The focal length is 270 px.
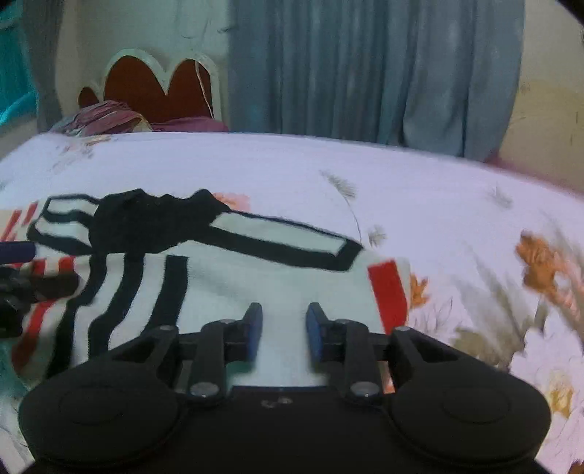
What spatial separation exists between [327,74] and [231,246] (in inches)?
52.25

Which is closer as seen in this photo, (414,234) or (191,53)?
(414,234)

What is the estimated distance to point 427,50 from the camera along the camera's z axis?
0.89 meters

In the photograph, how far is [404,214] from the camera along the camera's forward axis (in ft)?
0.83

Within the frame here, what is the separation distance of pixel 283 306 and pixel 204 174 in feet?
0.73

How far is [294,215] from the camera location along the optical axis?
0.814ft

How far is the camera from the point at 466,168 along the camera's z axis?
0.35 meters

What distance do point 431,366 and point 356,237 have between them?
172 mm

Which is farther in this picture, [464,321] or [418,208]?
[418,208]

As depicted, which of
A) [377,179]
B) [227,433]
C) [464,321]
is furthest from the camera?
[377,179]

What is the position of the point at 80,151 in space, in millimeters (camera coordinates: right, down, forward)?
(-460, -209, 423)

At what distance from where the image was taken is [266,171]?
0.32 meters

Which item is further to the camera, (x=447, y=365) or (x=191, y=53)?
(x=191, y=53)

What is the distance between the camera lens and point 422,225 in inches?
9.43

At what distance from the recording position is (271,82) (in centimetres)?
126.1

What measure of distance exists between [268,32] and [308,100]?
45.4 centimetres

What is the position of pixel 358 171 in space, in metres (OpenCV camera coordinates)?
(0.086, -0.094, 0.320)

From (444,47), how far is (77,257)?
1485mm

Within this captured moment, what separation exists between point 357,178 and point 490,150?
1.28 m

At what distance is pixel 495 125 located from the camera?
3.115 feet

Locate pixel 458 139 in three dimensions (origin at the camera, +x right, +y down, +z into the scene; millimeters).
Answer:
(856, -545, 1079)

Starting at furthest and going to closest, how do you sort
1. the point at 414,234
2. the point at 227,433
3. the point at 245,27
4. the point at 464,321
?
the point at 245,27, the point at 414,234, the point at 464,321, the point at 227,433

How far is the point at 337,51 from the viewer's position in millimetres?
1070
